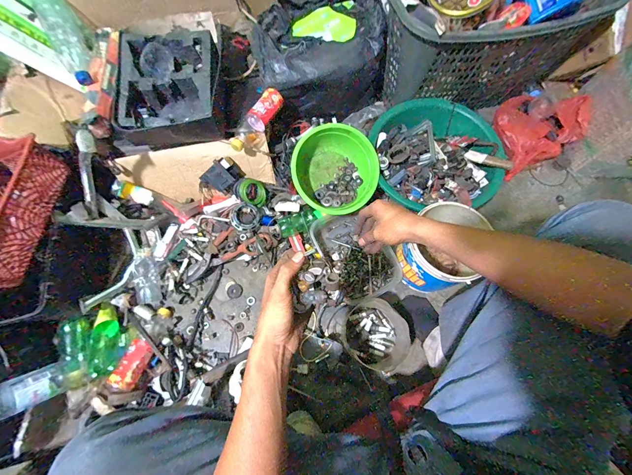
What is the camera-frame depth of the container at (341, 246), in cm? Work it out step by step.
Opposite edges: (325, 215), (381, 294)
Real size across the line of sight ≈ 25.7 cm
Size in the image = √((381 - 325)² + (294 - 215)²) = 97 px
Focal length ≈ 280 px
Depth = focal length × real size / size in the image = 280 × 25.7 / 97 = 74.2 cm
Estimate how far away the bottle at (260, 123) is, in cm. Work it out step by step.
Opposite edges: (278, 90), (235, 150)
Real size across the line of sight ≈ 19.0 cm
Size in the image = √((278 - 235)² + (150 - 90)²) = 74 px
Depth = focal length × real size / size in the image = 280 × 19.0 / 74 = 71.9 cm
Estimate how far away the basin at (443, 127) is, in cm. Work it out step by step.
Opposite edges: (370, 141), (501, 141)
Real size across the line of sight ≈ 36.4 cm
Size in the image = 501 - 370 = 131 px
Depth = focal length × real size / size in the image = 280 × 36.4 / 131 = 77.8 cm
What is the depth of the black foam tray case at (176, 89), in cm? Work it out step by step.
Opposite edges: (171, 32), (170, 147)
Real size across the line of sight ≈ 29.1 cm
Size in the image = √((171 - 170)² + (147 - 32)²) = 115 px
Depth = focal length × real size / size in the image = 280 × 29.1 / 115 = 70.9 cm
